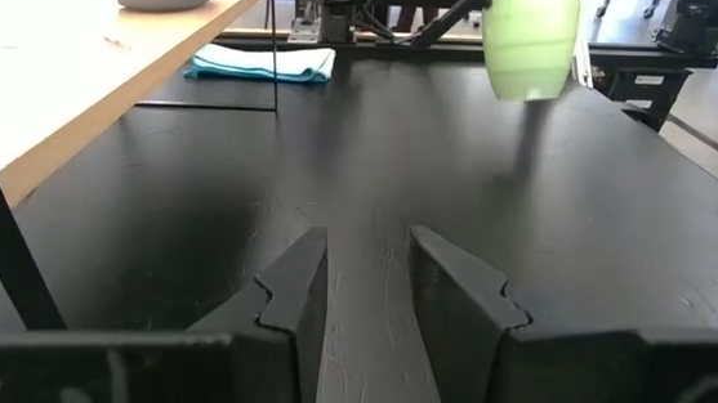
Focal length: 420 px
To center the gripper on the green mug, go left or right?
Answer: right
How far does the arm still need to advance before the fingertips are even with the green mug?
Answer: 31.3cm
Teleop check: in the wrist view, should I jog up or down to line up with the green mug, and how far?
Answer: up by 6.4cm
